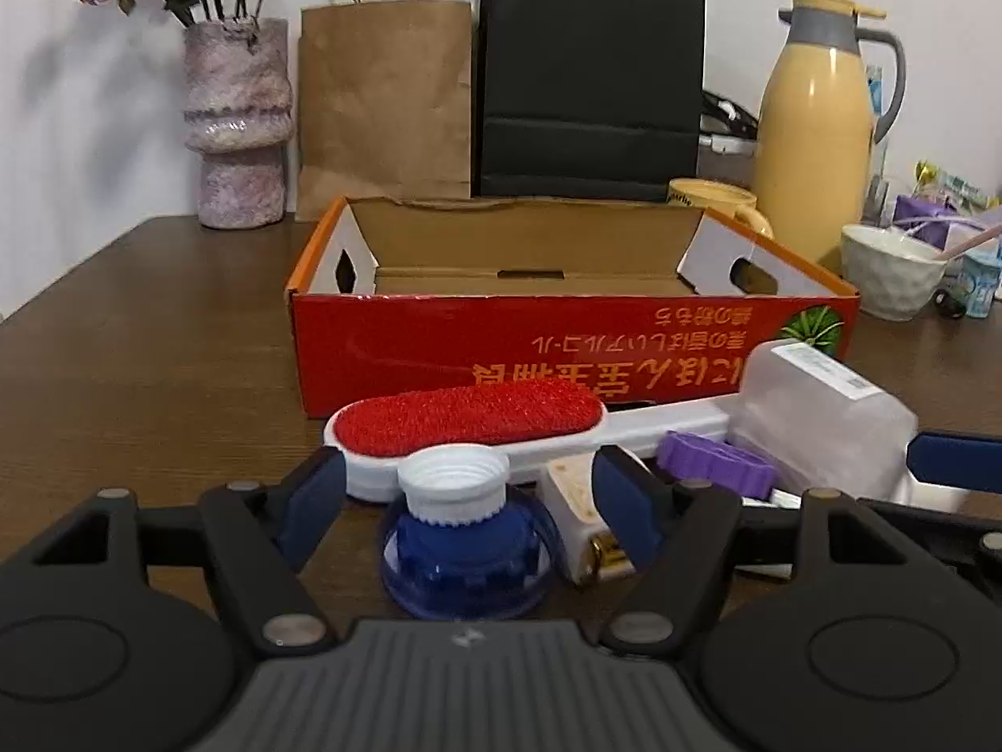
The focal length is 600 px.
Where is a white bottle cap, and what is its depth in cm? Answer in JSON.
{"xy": [454, 485], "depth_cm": 20.8}
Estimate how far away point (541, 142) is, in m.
0.629
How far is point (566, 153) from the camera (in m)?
0.634
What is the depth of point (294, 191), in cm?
70.2
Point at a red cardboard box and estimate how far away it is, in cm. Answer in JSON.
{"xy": [639, 302], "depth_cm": 28.9}
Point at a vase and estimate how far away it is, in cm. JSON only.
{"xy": [237, 112], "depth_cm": 57.9}
